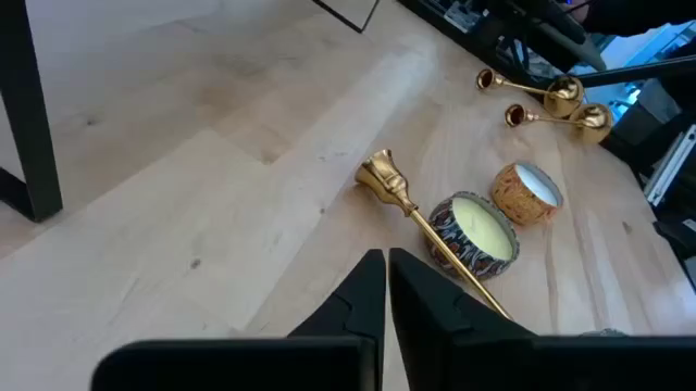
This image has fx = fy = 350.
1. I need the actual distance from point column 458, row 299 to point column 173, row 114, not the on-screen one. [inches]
Around 8.4 inches.
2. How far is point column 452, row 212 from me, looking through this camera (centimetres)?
I'd estimate 23.1 centimetres.
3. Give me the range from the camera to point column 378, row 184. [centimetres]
24.0 centimetres, roughly.
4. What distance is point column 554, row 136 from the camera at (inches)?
Close to 21.5 inches.
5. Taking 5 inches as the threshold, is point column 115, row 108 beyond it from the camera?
yes
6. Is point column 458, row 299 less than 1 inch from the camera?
no
